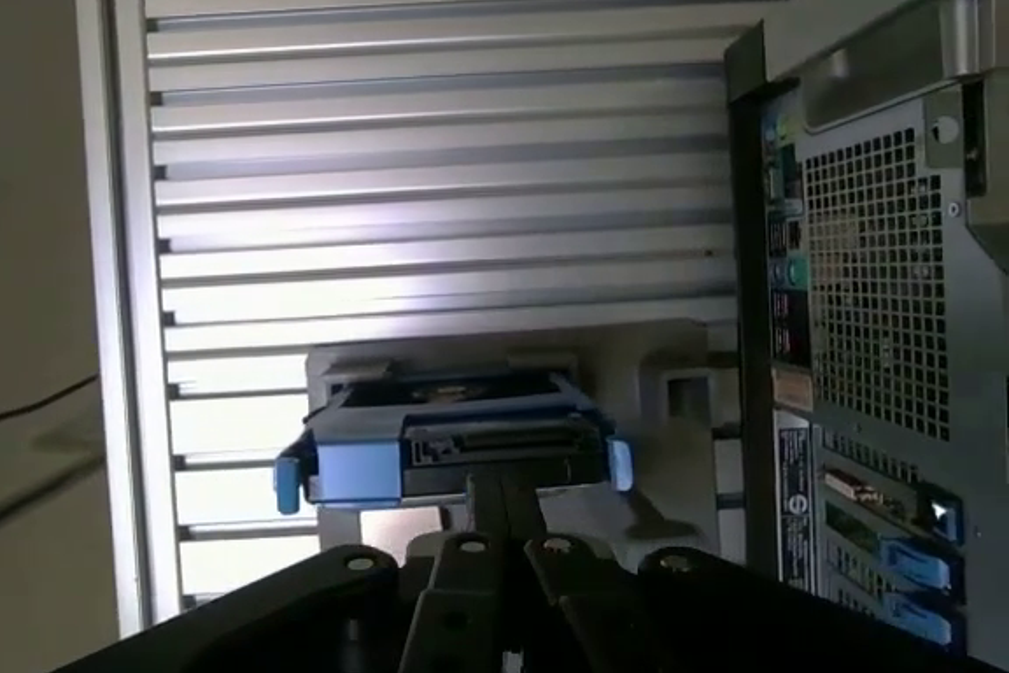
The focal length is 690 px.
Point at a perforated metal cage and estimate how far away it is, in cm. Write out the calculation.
Location: (874, 204)
Opposite edges: (870, 139), (884, 419)
Span in pixels = sqrt((884 - 870)^2 + (419 - 139)^2) = 280 px
True span ≈ 11.1 cm
Distance from the camera = focal length * true span / span in pixels = 690 * 11.1 / 280 = 27.4 cm
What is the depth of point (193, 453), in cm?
37.8
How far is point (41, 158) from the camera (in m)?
1.152
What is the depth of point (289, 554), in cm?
38.0
